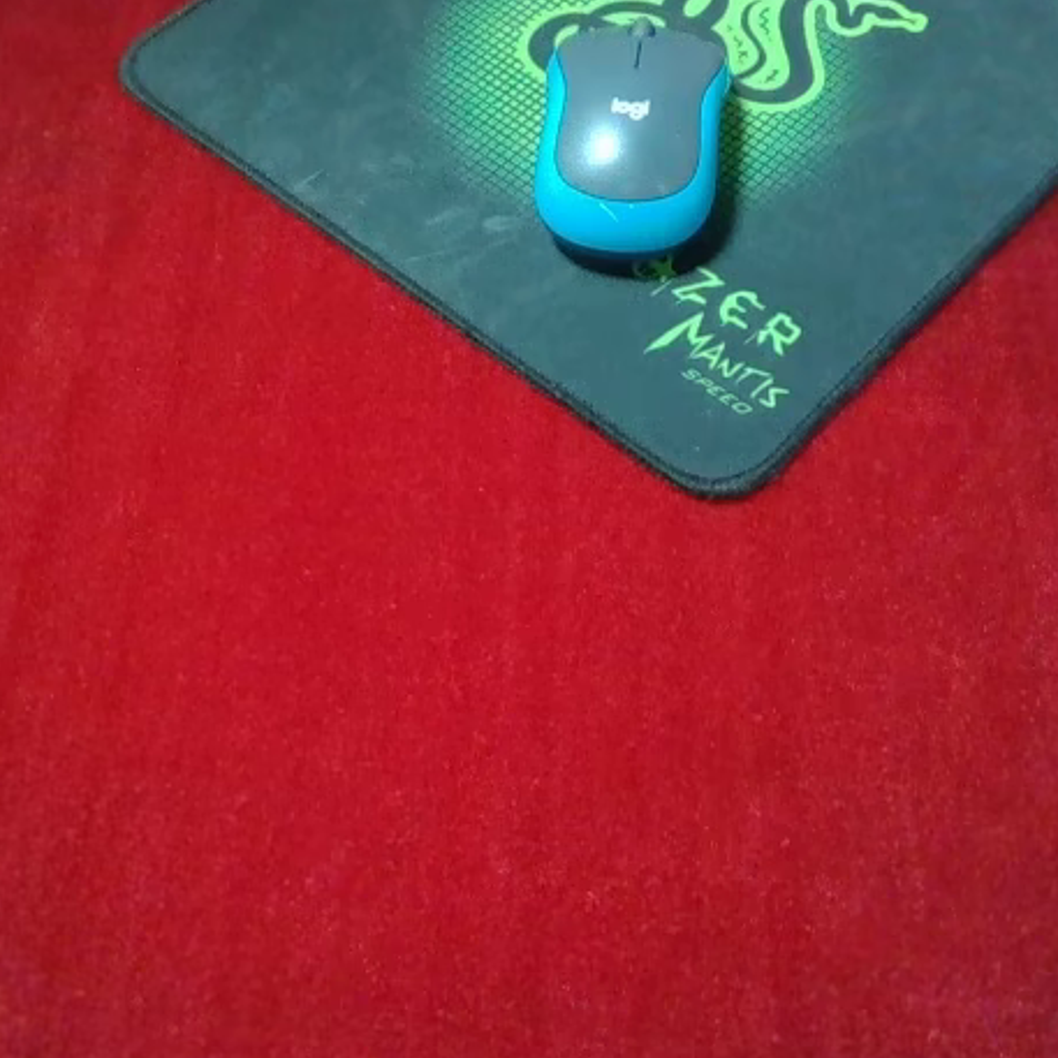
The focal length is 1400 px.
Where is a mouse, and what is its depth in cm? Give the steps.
Pixel: (635, 93)
Endpoints: (617, 255), (645, 20)
Span in pixels = √((645 − 617)² + (255 − 20)²) = 237 px
Real span ≈ 7.7 cm
Depth = focal length × real span ÷ span in pixels = 1400 × 7.7 ÷ 237 = 45.5 cm
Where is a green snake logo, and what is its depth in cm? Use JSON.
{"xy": [769, 31], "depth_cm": 48.6}
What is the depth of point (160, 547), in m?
0.40
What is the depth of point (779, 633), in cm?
37.6
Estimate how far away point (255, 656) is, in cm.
37.9
